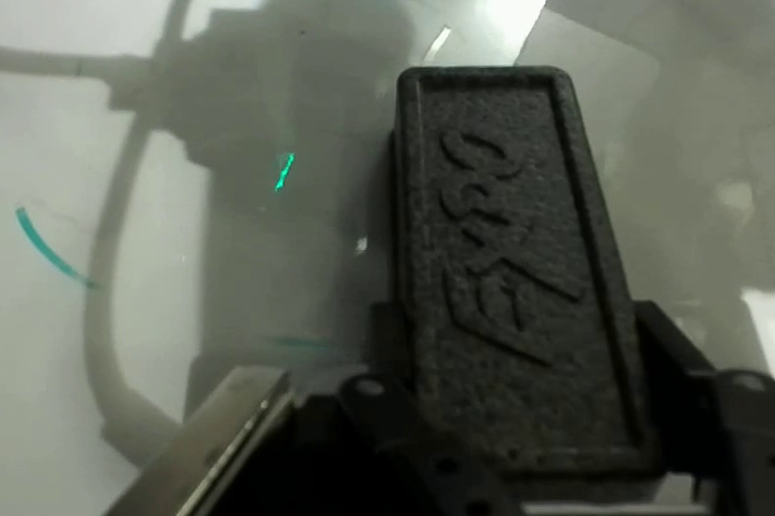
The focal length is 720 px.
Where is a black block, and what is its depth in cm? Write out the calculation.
Position in the image: (505, 234)
Edges: (398, 296), (618, 256)
Size in the image = sqrt((618 - 398)^2 + (296 - 256)^2) = 224 px
Physical size ≈ 4.8 cm
Distance from the camera = focal length * physical size / size in the image = 720 * 4.8 / 224 = 15.4 cm
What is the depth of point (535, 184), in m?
0.171
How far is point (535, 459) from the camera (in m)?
0.130
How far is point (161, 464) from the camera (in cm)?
10.1
